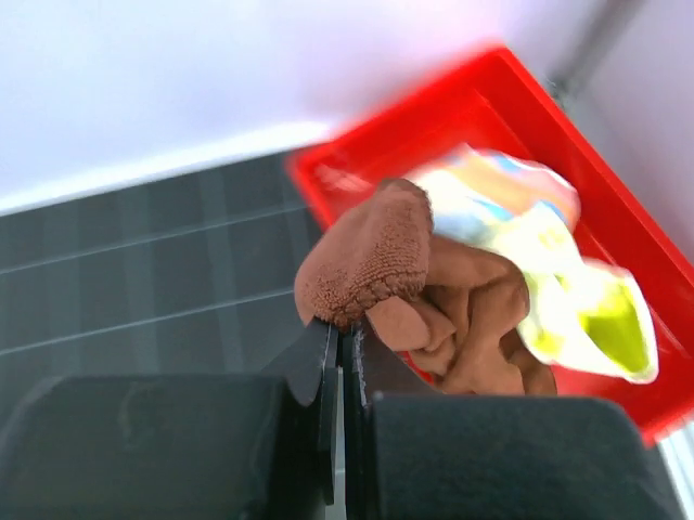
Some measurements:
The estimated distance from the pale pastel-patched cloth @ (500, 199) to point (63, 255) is 22 inches.
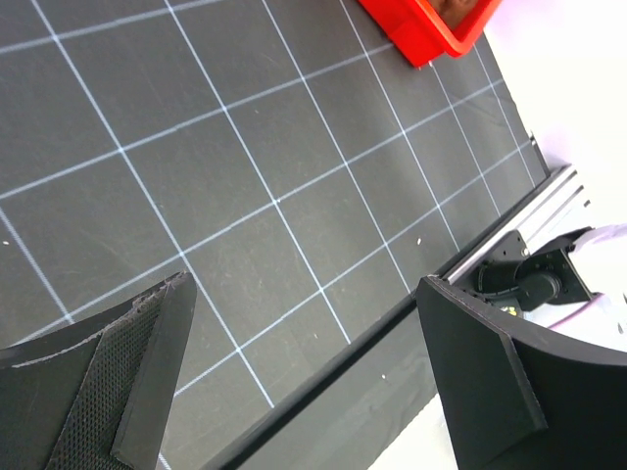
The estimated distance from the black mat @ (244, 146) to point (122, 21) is 6 inches.
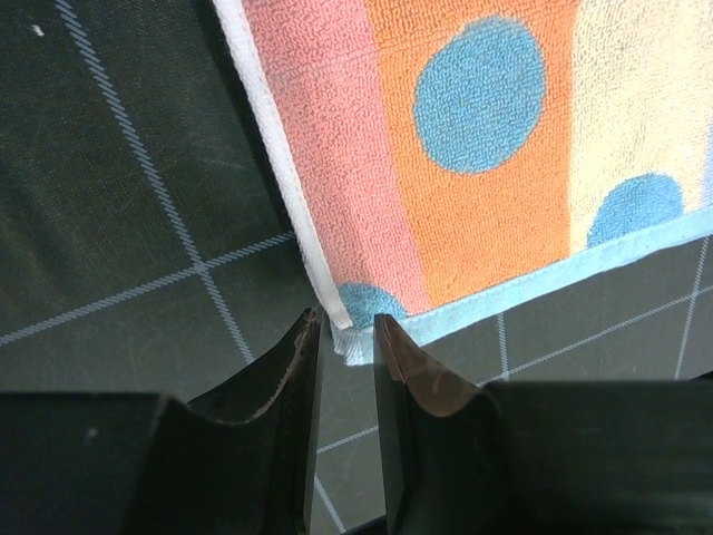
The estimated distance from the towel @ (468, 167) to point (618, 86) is 2 inches.
